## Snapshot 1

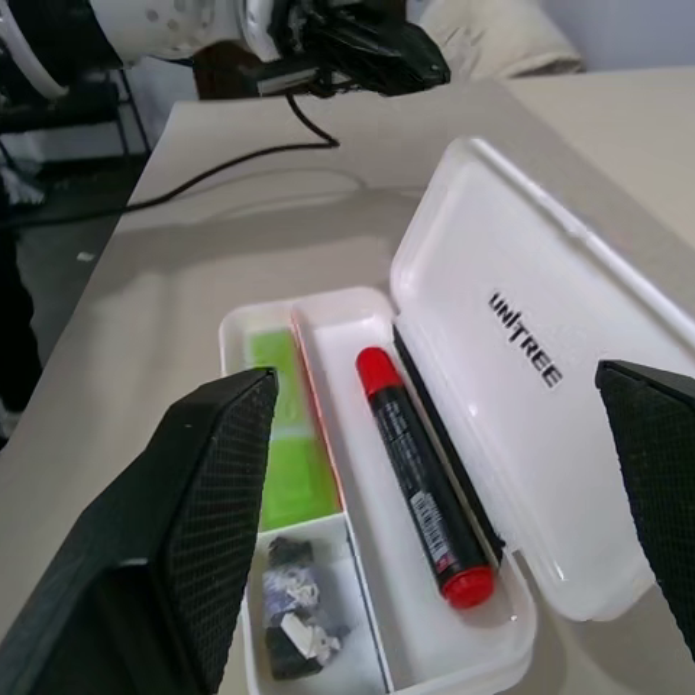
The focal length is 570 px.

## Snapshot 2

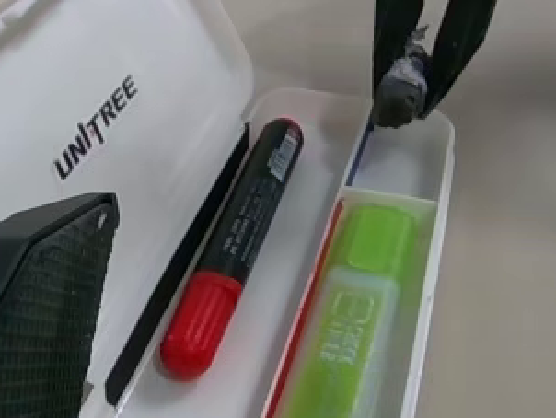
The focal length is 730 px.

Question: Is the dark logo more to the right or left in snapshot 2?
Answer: left

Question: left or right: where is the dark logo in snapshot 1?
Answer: right

